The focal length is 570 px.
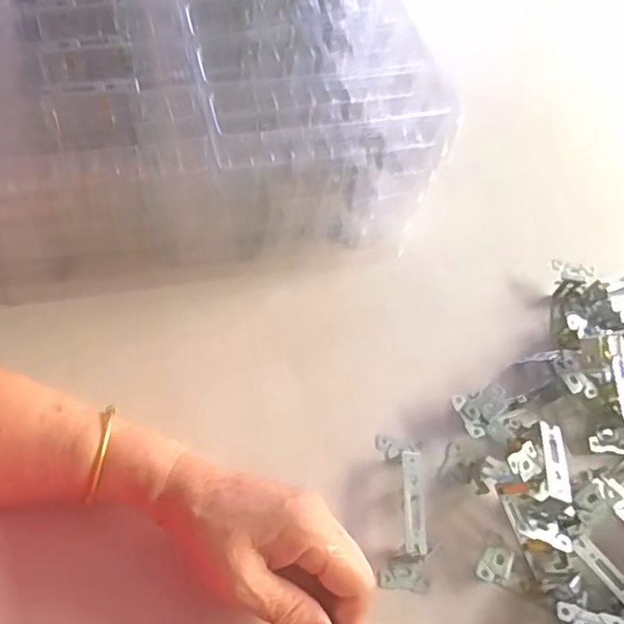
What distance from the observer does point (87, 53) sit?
17.04 inches

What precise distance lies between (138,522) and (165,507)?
0.195 ft

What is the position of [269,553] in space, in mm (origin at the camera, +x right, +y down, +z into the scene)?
(-24, 130, 299)

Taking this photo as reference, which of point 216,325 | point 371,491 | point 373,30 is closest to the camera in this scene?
point 371,491

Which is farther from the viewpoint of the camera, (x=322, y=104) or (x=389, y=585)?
(x=322, y=104)

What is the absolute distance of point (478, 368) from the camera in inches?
19.15

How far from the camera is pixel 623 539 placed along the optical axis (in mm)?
427

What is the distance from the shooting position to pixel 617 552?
422 millimetres

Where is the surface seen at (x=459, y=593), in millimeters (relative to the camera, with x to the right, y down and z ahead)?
(92, 185, 386)

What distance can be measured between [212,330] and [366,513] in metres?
0.181

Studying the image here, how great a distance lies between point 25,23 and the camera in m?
0.463

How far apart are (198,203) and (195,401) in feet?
0.484

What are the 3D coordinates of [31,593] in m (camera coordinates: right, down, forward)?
(-0.176, 0.179, 0.322)

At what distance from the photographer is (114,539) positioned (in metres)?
0.348

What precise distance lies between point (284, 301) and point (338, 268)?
0.207ft

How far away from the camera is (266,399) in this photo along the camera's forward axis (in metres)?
0.440

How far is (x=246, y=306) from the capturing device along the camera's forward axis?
0.475 m

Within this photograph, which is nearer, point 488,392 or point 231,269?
point 488,392

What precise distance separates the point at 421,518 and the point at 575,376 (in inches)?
6.66

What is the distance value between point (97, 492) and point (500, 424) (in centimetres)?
30.1

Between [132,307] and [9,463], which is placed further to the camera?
[132,307]

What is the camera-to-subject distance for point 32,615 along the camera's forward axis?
317 millimetres

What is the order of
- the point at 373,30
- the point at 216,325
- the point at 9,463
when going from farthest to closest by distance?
1. the point at 373,30
2. the point at 216,325
3. the point at 9,463
